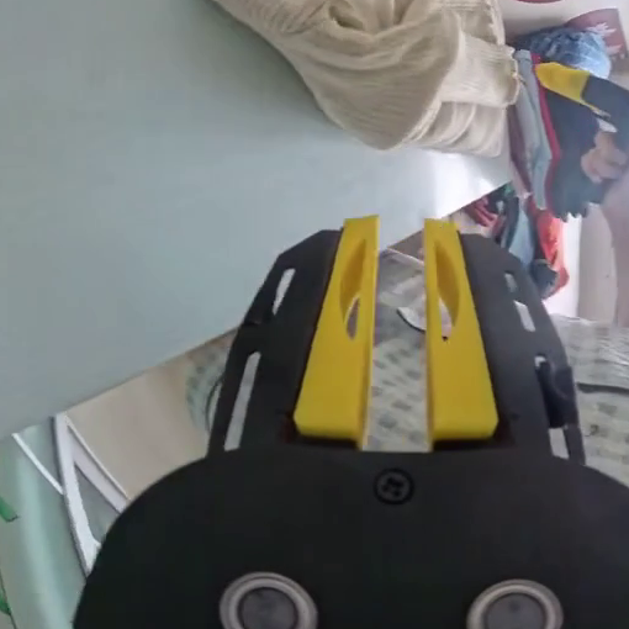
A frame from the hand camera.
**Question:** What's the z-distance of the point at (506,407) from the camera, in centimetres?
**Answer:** I'd say 6.4 cm.

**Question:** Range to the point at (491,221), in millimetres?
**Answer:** Roughly 935 mm from the viewpoint.

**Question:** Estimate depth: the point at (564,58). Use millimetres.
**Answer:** Maybe 698 mm.

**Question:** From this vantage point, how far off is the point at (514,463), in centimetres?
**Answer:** Maybe 5.1 cm.

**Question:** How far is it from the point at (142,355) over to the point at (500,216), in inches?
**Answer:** About 41.6 in, straight-line.

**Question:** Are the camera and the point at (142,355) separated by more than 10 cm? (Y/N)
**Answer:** Y

